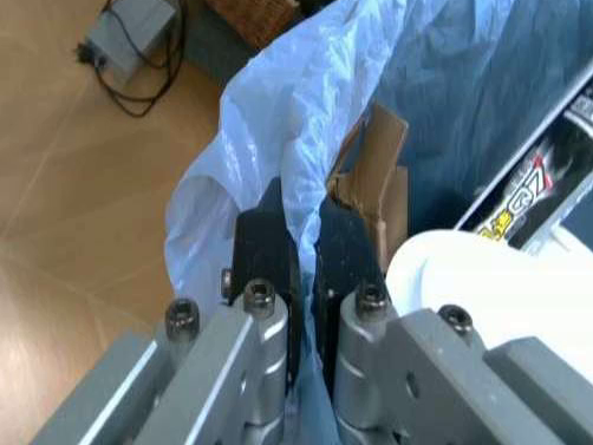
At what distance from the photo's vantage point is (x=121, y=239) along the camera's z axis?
2.782ft

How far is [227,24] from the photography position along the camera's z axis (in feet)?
3.517

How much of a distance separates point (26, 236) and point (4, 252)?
0.045 metres

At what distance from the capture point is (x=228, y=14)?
3.410 ft

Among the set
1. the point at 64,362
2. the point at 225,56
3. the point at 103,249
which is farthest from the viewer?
the point at 225,56

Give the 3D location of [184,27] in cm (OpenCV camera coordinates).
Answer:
(-33.9, -44.4, 112.2)

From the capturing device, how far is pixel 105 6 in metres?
1.017

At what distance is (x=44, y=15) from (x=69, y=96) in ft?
0.638

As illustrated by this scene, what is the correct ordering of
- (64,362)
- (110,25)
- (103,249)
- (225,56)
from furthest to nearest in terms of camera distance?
(225,56) > (110,25) > (103,249) > (64,362)

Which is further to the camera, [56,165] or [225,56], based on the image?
[225,56]

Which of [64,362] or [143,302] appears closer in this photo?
[64,362]

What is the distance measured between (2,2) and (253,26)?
2.082 ft

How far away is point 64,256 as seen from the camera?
2.553 ft

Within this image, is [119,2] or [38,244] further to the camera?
[119,2]

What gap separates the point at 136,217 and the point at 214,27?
464 mm

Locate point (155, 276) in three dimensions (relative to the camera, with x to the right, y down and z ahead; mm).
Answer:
(-326, 94, 862)

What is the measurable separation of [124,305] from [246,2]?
0.653 m

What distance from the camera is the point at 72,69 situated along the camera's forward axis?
914 millimetres

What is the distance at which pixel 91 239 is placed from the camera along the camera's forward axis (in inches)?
32.11

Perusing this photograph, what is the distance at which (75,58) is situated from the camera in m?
0.923

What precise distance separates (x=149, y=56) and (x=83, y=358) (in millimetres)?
629

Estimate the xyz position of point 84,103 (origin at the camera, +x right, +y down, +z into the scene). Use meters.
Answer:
(-0.528, -0.222, 0.902)

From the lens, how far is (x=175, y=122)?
3.315 ft
